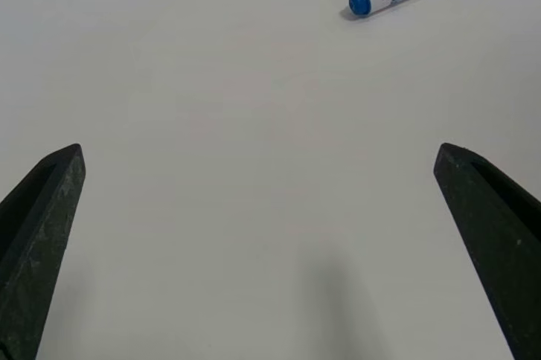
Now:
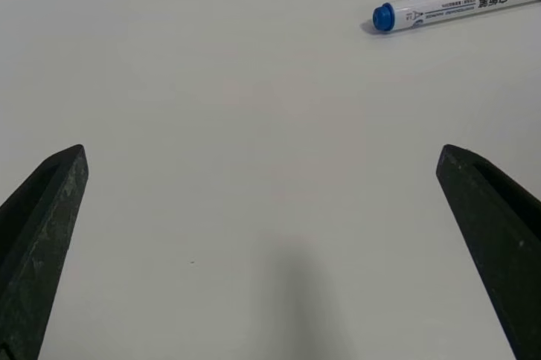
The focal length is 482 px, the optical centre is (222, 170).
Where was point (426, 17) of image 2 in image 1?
out of view
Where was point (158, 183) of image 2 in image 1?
[161, 206]
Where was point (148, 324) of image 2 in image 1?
[167, 345]
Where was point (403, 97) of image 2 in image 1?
[389, 78]
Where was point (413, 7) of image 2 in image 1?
out of view
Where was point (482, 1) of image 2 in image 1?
out of view
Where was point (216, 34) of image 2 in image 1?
[200, 49]
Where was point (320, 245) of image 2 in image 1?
[322, 241]
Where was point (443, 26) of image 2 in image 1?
out of view
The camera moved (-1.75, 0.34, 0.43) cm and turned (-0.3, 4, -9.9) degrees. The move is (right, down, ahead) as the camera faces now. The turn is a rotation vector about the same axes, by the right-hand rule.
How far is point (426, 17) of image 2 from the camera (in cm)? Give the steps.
In image 1: out of view, so can't triangulate
Depth ≈ 27.3 cm
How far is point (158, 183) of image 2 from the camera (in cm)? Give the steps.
In image 1: (161, 206)
Lens distortion: small
Without the rotation = (161, 206) rotated by (0.3, -4, 9.9) degrees = (121, 190)
Disparity in x = 121 - 158 = -37 px
Pixels from centre = 121 - 222 = -101 px
Depth = (focal length × move right - pixels from centre × move ahead) / disparity = (482 × (-1.75) - (-101) × 0.43) / (-37) = (-843.5 - (-43.43)) / (-37) = -800.07 / (-37) = 21.6 cm
